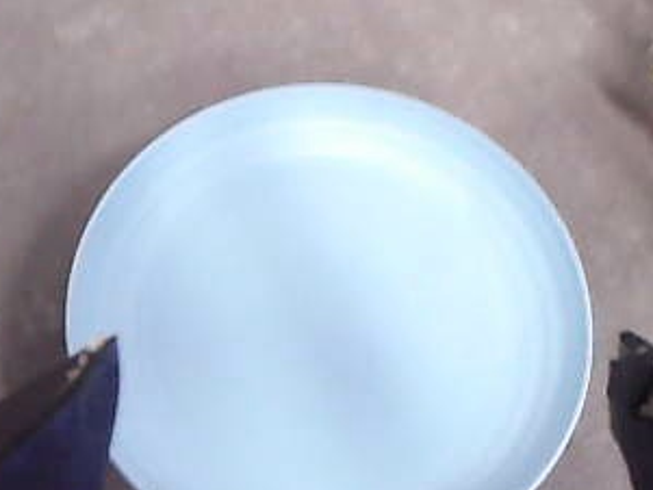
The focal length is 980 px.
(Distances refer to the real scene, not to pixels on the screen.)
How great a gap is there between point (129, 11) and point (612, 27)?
0.801 ft

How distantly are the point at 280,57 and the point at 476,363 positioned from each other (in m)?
0.175

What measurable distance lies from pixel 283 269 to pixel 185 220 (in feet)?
0.151

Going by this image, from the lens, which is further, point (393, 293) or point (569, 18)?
point (569, 18)

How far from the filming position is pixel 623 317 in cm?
42.1

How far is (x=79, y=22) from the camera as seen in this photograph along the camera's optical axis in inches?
18.37

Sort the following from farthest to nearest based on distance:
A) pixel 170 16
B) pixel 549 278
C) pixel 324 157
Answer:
pixel 170 16 > pixel 324 157 > pixel 549 278

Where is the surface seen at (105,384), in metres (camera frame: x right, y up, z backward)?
(-0.026, -0.016, -0.119)

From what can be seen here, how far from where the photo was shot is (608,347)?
16.31 inches

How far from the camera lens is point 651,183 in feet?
1.489

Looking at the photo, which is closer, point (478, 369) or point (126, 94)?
point (478, 369)

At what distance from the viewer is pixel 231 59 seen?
46.5 cm

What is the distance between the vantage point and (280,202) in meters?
0.423

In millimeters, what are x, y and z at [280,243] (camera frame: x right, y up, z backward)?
(-19, 1, -416)

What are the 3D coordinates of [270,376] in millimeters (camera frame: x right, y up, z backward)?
(-22, -51, -390)

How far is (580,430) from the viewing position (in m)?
0.395

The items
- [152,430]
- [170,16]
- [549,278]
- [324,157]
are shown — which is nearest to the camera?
[152,430]

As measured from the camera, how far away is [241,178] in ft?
1.392

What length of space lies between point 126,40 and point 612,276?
9.80 inches

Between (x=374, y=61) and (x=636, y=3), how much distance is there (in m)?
0.149

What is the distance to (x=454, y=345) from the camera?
0.401 m

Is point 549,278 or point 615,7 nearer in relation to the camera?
point 549,278

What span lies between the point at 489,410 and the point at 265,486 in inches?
3.57
